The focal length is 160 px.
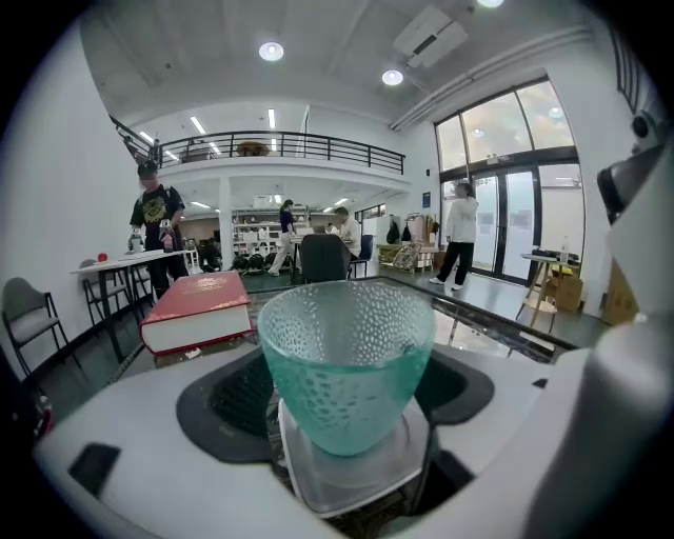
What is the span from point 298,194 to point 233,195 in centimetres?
213.8

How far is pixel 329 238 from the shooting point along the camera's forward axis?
1.22 metres

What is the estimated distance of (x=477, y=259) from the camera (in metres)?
3.14

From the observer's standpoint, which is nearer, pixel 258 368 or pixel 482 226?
pixel 258 368

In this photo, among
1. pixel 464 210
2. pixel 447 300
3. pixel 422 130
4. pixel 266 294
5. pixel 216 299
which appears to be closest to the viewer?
pixel 216 299

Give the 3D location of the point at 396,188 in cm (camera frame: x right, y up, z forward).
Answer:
(177.1, 248.3, 446.5)

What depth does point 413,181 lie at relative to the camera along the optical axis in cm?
438.0

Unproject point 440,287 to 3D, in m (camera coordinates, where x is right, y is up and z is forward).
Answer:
(1.741, -0.325, 2.454)

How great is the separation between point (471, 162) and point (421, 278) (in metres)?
3.21

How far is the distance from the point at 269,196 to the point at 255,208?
462 millimetres

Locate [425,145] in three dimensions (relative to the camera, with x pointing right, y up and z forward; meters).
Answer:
(2.584, 3.682, 3.690)

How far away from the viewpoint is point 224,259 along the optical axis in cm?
311.2

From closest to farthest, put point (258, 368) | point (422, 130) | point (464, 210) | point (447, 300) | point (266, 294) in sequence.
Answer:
point (258, 368) → point (447, 300) → point (266, 294) → point (464, 210) → point (422, 130)

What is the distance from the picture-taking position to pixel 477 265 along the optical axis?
3.15 meters

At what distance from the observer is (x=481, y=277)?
9.639ft

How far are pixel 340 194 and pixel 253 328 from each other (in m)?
5.64

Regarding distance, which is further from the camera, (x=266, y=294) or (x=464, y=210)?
(x=464, y=210)

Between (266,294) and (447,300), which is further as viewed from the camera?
(266,294)

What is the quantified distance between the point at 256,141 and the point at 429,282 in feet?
17.33

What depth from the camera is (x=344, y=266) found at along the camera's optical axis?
1.30 meters

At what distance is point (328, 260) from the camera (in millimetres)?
1285

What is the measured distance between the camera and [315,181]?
3891 millimetres

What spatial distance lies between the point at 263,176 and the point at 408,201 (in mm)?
4281
